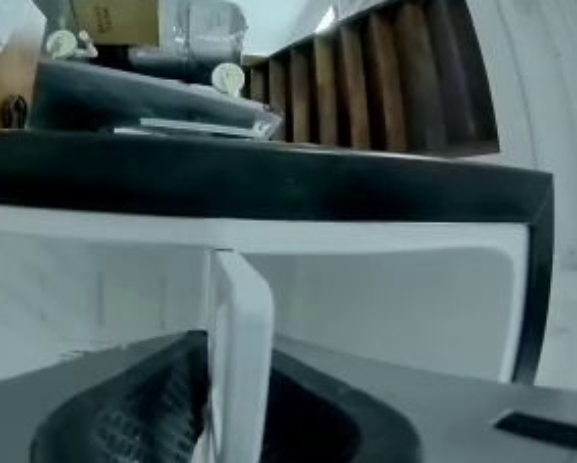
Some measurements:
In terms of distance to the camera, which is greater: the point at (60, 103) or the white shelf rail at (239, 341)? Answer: point at (60, 103)
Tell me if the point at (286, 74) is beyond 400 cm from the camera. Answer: no
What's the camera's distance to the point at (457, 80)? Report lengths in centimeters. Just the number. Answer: 182.6
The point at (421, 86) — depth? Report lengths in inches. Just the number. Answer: 79.5
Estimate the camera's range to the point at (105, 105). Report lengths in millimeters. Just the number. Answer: 1112
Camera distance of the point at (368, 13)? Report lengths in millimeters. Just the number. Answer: 2124
